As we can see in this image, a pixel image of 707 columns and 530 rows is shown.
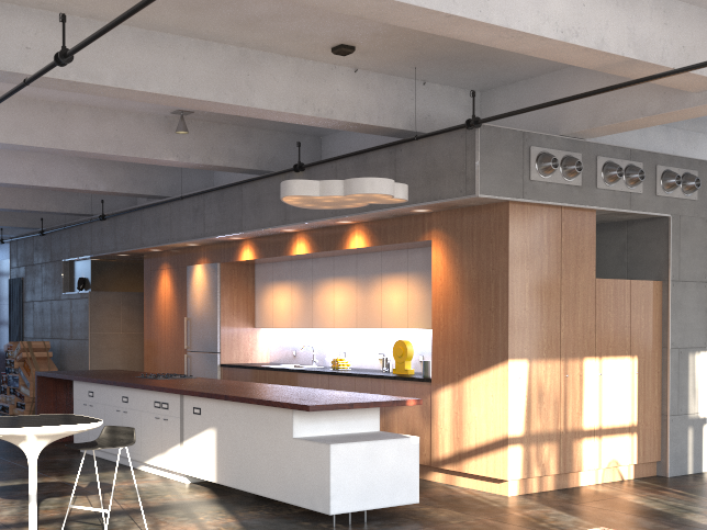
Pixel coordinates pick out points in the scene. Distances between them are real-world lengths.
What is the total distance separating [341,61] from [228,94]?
1184mm

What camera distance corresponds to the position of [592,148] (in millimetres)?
9493

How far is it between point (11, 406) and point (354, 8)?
43.0ft

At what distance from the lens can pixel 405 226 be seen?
1017 cm

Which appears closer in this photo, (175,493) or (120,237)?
(175,493)

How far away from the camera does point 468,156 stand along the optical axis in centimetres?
870

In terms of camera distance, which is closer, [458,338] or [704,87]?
[704,87]

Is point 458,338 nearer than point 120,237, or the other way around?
point 458,338

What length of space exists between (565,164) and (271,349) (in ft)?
19.5

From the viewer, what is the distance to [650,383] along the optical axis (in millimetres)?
10039

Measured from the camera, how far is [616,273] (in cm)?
1070

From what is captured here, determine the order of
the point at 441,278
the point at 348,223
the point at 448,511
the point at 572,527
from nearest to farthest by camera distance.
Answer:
1. the point at 572,527
2. the point at 448,511
3. the point at 441,278
4. the point at 348,223

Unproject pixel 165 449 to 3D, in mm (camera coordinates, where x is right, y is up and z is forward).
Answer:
(-1930, -1889, 9824)

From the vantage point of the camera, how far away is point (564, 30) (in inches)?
261

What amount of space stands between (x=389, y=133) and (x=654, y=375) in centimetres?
372

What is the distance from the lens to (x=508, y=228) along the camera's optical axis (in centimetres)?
893

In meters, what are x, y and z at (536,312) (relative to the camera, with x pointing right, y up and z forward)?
(1.71, -0.44, 9.10)

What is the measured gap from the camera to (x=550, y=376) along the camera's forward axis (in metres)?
9.17

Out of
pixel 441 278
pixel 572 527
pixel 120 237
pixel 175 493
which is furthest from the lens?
pixel 120 237

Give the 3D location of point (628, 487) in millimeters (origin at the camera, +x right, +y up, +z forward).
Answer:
(2675, -2165, 9348)

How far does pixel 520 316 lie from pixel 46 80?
14.9ft

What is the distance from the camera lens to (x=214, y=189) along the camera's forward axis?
40.5 feet

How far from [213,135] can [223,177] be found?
300 cm
